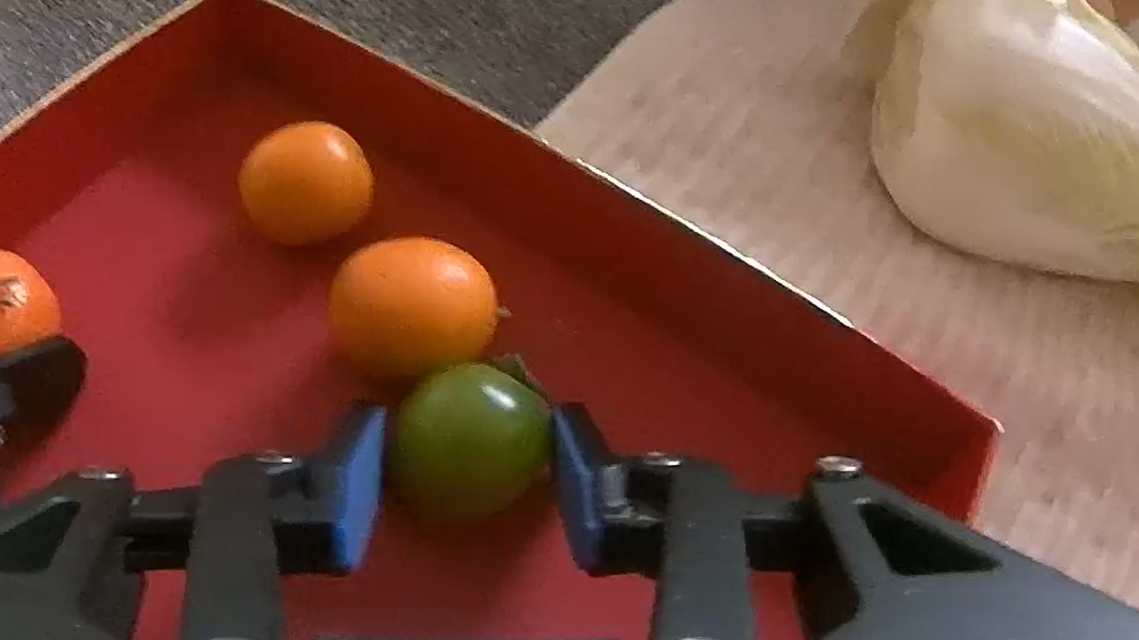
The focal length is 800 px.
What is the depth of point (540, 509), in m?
0.165
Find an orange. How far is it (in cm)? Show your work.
Location: (308, 185)
Edges: (243, 206), (366, 160)
Size in the image = sqrt((366 - 243)^2 + (206 - 160)^2) = 131 px
Physical size ≈ 3.3 cm
Depth = focal length * physical size / size in the image = 800 * 3.3 / 131 = 20.2 cm
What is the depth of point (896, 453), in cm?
16.3
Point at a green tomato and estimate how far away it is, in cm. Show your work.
Location: (468, 450)
Edges: (470, 364), (470, 517)
Size in the image = 517 - 364 = 153 px
Physical size ≈ 3.1 cm
Depth = focal length * physical size / size in the image = 800 * 3.1 / 153 = 16.2 cm
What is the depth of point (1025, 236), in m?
0.189
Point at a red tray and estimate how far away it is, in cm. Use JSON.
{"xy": [201, 324], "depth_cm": 18.8}
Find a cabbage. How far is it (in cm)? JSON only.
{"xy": [1026, 136], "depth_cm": 17.3}
